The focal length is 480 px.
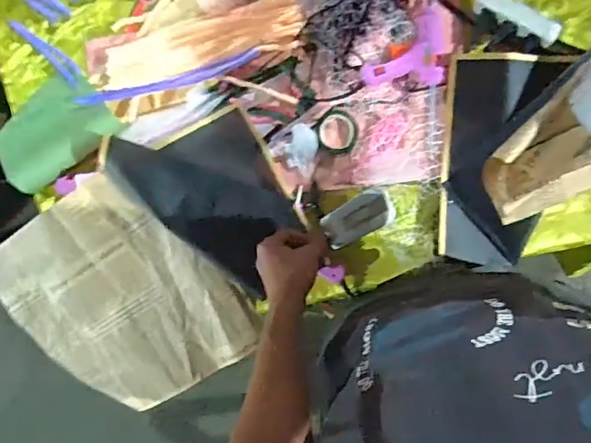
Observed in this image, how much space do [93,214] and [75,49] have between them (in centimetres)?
27.0

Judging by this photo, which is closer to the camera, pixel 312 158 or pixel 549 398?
pixel 549 398

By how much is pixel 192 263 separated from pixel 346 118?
1.010 ft

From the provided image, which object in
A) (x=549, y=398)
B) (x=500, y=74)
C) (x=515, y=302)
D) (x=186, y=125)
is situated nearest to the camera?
(x=549, y=398)

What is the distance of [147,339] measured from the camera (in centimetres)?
77.6

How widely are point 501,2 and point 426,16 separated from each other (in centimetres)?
9.7

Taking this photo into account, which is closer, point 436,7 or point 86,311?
point 436,7

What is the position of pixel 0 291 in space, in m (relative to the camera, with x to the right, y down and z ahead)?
(-0.469, 0.114, 0.808)

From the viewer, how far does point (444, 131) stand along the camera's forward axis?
64.9 centimetres

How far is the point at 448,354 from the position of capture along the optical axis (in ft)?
1.121

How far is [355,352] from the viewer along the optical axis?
0.454 meters

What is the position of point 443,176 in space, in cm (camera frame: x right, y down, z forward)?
(20.4, -6.1, 65.2)

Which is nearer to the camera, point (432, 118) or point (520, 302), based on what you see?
point (520, 302)

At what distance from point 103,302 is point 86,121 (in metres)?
0.276

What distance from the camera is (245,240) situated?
0.719 meters

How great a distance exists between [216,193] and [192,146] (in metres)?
0.073

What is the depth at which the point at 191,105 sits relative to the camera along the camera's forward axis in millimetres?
728

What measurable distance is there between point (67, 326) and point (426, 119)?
0.639 metres

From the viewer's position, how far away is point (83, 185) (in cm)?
73.5

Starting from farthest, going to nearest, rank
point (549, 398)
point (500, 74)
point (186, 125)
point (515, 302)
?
point (186, 125)
point (500, 74)
point (515, 302)
point (549, 398)

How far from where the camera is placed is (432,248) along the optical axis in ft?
2.156

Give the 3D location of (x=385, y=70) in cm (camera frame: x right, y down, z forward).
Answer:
(12.3, -20.5, 66.1)

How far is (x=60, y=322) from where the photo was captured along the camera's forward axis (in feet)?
2.612
